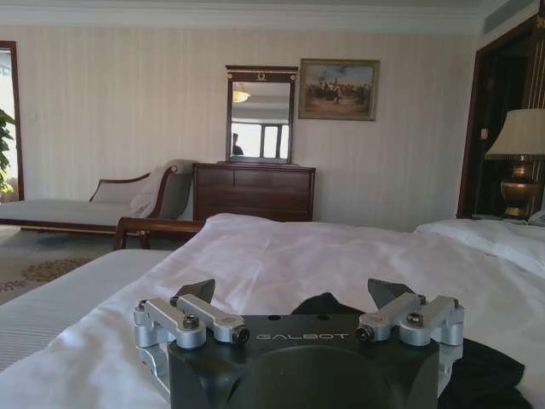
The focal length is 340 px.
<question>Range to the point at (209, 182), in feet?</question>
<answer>Its depth is about 10.3 ft.</answer>
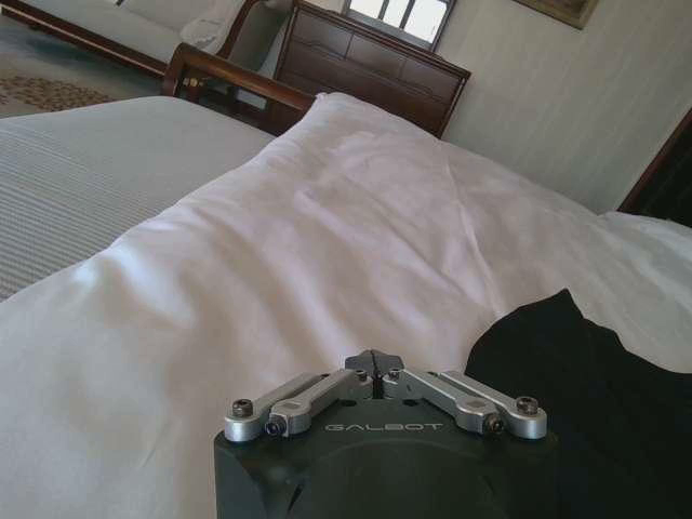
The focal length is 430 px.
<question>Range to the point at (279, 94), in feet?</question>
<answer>Its depth is about 4.3 ft.</answer>
